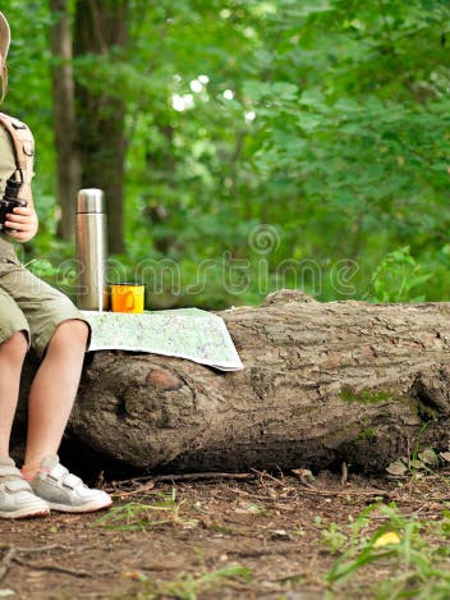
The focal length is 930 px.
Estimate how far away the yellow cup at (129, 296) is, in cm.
380.1
